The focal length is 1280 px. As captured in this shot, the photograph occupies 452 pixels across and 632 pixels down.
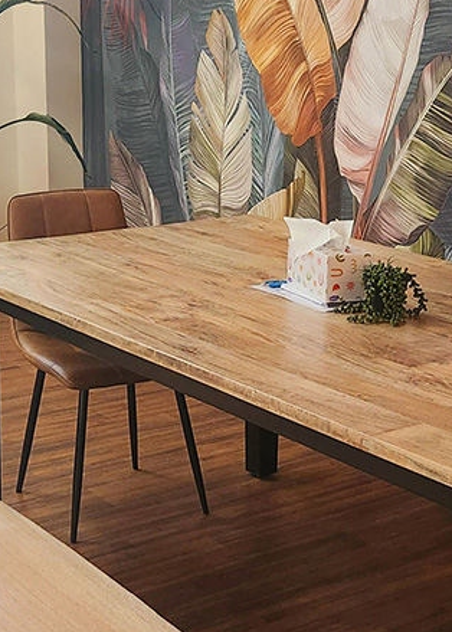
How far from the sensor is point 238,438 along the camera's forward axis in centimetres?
398

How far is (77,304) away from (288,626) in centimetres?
83

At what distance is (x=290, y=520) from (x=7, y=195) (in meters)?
3.53

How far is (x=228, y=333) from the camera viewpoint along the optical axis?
240 cm

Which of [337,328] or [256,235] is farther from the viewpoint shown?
[256,235]

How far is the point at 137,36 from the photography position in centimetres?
562

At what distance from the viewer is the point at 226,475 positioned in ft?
12.0

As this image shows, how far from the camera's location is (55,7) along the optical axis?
594 centimetres

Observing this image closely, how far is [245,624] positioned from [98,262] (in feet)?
3.00

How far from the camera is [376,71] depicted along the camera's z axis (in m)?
4.35

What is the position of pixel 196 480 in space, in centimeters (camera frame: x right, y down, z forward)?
(-8, 43, 338)

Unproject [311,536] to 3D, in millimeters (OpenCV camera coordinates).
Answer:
(217, 557, 3226)

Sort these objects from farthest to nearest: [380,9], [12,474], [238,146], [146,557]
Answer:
1. [238,146]
2. [380,9]
3. [12,474]
4. [146,557]

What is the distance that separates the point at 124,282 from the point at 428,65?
1763 mm

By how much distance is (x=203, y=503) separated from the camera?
3368 millimetres

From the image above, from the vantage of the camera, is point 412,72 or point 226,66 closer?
point 412,72

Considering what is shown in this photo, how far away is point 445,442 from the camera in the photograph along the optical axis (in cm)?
181

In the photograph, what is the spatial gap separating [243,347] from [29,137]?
4158 mm

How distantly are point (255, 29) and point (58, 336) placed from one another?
258 cm

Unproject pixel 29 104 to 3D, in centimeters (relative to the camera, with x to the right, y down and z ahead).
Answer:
(-95, -102, 619)

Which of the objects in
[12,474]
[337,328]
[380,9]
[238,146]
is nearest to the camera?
[337,328]

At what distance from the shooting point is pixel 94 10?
19.4ft

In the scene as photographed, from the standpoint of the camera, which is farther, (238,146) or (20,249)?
(238,146)
